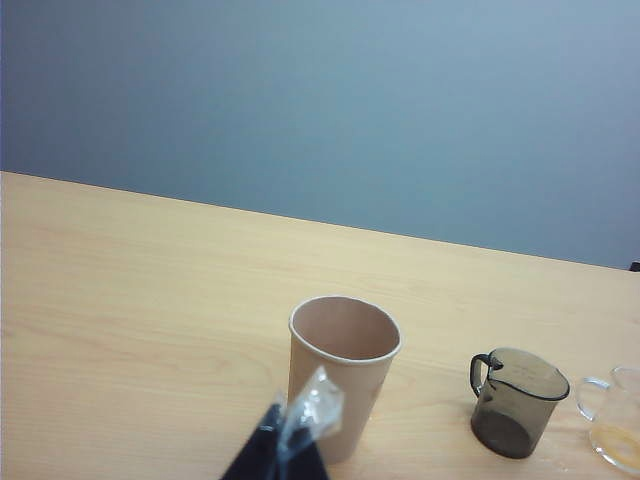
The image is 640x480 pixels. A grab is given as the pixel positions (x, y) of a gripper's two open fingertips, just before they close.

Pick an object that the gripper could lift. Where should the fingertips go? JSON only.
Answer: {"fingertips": [[464, 377], [569, 431]]}

